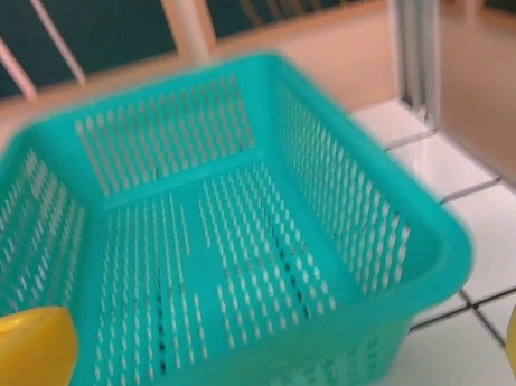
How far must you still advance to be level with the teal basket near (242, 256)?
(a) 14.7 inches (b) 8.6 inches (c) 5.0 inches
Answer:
b
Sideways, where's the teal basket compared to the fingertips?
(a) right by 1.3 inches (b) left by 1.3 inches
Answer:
b
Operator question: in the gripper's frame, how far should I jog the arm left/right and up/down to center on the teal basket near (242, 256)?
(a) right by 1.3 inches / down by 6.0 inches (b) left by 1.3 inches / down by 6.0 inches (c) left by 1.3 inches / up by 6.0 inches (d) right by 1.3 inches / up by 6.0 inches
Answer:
b
